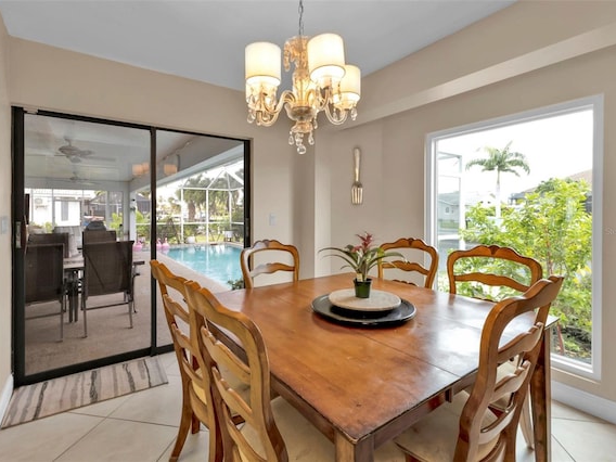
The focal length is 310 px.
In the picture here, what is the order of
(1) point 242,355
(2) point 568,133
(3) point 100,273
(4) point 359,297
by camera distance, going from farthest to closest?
(3) point 100,273
(2) point 568,133
(4) point 359,297
(1) point 242,355

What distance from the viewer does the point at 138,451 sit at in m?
1.68

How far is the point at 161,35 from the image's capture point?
7.11ft

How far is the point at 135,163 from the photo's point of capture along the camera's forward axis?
2.77m

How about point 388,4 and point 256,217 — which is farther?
point 256,217

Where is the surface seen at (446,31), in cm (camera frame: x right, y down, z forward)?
(94, -137, 219)

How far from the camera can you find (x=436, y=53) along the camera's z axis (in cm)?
231

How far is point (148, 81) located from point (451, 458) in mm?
3163

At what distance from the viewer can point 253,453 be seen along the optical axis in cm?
90

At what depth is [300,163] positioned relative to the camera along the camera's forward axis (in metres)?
3.56

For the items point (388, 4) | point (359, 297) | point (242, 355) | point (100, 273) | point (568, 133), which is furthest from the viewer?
point (100, 273)

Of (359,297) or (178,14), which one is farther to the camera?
(178,14)

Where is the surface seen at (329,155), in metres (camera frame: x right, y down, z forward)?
(0.23, -0.84, 3.51)

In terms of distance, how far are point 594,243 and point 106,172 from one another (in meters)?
3.68

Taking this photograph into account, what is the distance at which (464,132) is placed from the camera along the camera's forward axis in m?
2.79

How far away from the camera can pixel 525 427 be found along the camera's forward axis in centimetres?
174

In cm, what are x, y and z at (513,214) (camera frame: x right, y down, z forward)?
(165, -14, 259)

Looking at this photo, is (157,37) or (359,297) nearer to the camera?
(359,297)

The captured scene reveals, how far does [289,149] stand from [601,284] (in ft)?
9.35

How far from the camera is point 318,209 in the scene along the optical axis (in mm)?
3434

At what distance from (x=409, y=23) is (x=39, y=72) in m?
2.62

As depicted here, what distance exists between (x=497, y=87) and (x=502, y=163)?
23.4 inches

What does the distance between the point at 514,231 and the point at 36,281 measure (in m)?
3.80
